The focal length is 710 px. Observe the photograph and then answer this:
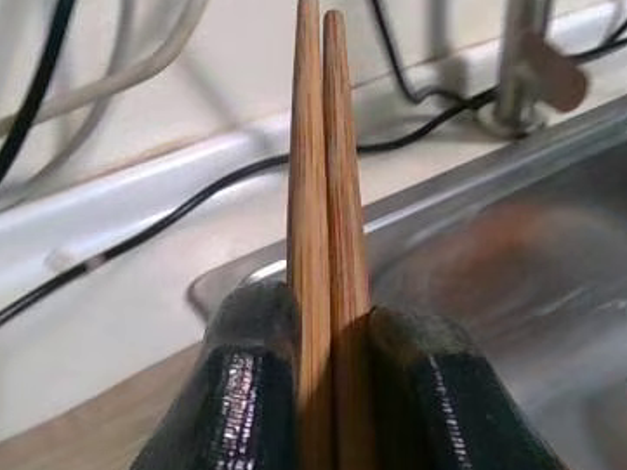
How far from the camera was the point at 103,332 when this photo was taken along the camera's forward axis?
333mm

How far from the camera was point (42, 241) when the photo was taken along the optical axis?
1.209ft

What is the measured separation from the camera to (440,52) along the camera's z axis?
1.654 ft

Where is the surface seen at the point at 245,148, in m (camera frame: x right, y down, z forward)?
(-0.041, -0.052, 0.429)

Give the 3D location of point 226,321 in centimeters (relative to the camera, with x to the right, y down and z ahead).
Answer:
(-1.1, 1.1, 9.0)

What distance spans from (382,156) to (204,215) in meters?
0.13

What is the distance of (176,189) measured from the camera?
1.336ft

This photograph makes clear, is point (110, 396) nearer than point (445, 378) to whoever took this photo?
No

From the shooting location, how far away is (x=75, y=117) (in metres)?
0.36

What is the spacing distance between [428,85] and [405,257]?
0.16m

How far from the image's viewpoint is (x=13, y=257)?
0.36 metres

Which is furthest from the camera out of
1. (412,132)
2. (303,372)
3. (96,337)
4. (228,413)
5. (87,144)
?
(412,132)

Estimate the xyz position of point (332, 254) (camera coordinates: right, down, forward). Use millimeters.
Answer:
(3, 3, 115)

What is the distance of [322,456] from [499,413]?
0.03 m

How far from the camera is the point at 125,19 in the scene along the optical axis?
354mm

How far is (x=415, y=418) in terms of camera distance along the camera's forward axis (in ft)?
0.23

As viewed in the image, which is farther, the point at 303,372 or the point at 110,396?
the point at 110,396

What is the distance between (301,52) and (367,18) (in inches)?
12.64

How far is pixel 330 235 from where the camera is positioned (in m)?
0.12

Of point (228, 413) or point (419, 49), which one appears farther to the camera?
point (419, 49)

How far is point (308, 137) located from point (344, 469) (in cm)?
6.7

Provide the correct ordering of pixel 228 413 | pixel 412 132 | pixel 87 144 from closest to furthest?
pixel 228 413, pixel 87 144, pixel 412 132
